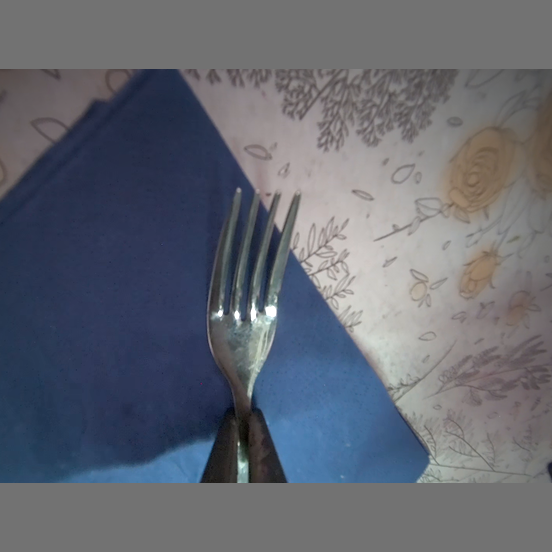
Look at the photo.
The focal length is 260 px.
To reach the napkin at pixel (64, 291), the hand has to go left.
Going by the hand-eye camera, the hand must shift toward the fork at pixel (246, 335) up.
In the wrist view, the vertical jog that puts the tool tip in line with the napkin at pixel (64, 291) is 5.4 cm up.
